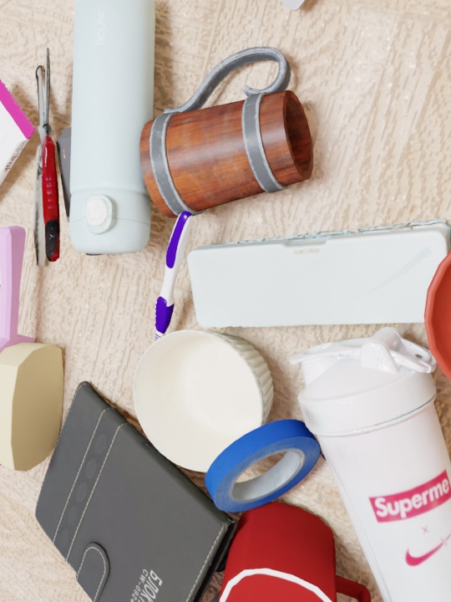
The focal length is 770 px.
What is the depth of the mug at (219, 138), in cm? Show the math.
Edge pixels: (139, 160), (303, 108)
Real size across the view ≈ 13.0 cm
Apparent size = √((303 - 139)² + (160 - 108)²) = 172 px
Distance from the camera = focal length × real size / apparent size = 770 × 13.0 / 172 = 58.2 cm
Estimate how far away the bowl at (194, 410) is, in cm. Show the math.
Edge pixels: (200, 330), (200, 473)
Real size across the view ≈ 11.7 cm
Apparent size = 473 - 330 = 143 px
Distance from the camera = focal length × real size / apparent size = 770 × 11.7 / 143 = 63.0 cm
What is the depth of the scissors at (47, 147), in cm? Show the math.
Edge pixels: (47, 50), (47, 262)
Real size across the view ≈ 18.8 cm
Apparent size = 262 - 50 = 212 px
Distance from the camera = focal length × real size / apparent size = 770 × 18.8 / 212 = 68.3 cm
